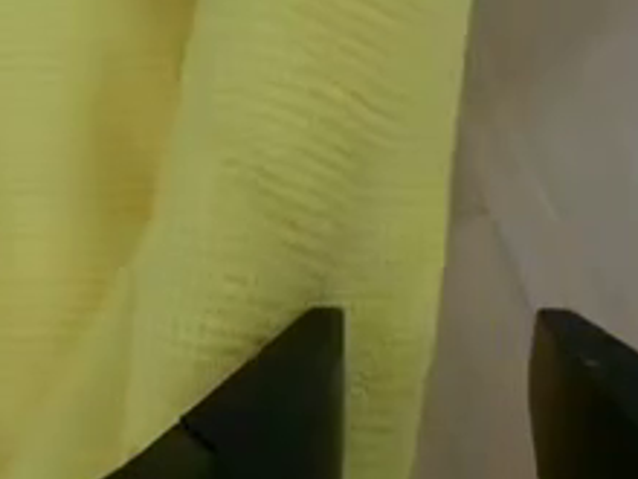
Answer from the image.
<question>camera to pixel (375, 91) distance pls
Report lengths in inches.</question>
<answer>I'd estimate 4.5 inches.</answer>
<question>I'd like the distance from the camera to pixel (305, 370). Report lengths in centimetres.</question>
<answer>Maybe 8.7 centimetres.</answer>
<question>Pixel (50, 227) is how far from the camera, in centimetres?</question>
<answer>Somewhere near 14.4 centimetres.</answer>
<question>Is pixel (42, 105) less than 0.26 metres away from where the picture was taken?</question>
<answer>Yes.</answer>
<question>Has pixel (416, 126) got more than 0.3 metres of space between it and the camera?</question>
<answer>No.</answer>
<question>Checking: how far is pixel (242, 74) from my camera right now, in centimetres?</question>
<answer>11.4 centimetres.</answer>
